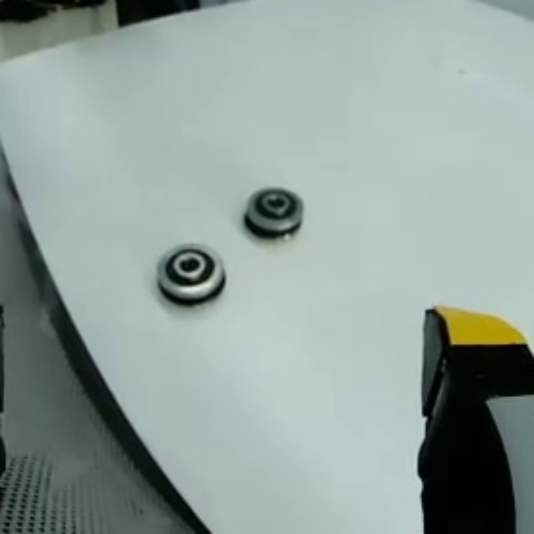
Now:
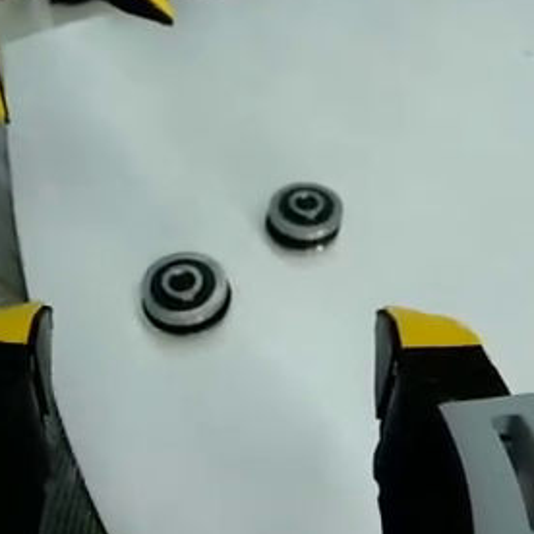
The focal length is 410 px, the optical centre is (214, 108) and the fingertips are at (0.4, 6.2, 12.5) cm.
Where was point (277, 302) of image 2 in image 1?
[260, 279]
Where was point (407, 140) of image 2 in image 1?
[355, 150]
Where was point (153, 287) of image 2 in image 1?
[168, 269]
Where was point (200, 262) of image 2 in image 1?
[201, 251]
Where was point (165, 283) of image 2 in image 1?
[177, 266]
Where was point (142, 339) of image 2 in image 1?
[158, 310]
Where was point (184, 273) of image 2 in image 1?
[190, 259]
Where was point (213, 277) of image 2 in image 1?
[212, 262]
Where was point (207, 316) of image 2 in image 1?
[209, 292]
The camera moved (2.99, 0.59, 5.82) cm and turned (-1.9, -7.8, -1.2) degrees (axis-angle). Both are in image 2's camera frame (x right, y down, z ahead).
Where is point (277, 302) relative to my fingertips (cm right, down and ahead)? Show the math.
In image 1: (260, 279)
Lens distortion: significant, but it mostly cancels in the depth
Corrected for the turn = (260, 279) rotated by (1.9, 7.8, 1.2) degrees = (313, 269)
Parallax in x = 313 − 277 = 36 px
Pixels from centre = 313 − 214 = 99 px
Depth = (focal length × move right − pixels from centre × move ahead) / parallax = (410 × 2.99 − 99 × 5.82) / 36 = (1225.9 − 576.18) / 36 = 649.72 / 36 = 18.0 cm
Right of the camera ≈ 3.1 cm
Down from the camera ≈ 9.4 cm
Offset = (right, down, depth) − fingertips = (3.1, 9.4, 18.0) − (0.4, 6.2, 12.5) = (2.7, 3.2, 5.5) cm
Between the fingers? no
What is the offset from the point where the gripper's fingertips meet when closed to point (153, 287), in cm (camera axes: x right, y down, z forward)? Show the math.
In image 1: (168, 269)
Lens distortion: significant, but it mostly cancels in the depth
Corrected for the turn = (168, 269) rotated by (1.9, 7.8, 1.2) degrees = (221, 252)
Parallax in x = 221 − 153 = 68 px
Pixels from centre = 221 − 214 = 7 px
Depth = (focal length × move right − pixels from centre × move ahead) / parallax = (410 × 2.99 − 7 × 5.82) / 68 = (1225.9 − 40.74) / 68 = 1185.16 / 68 = 17.4 cm
Right of the camera ≈ -2.8 cm
Down from the camera ≈ 8.3 cm
Offset = (right, down, depth) − fingertips = (-2.8, 8.3, 17.4) − (0.4, 6.2, 12.5) = (-3.2, 2.1, 4.9) cm
Between the fingers? no
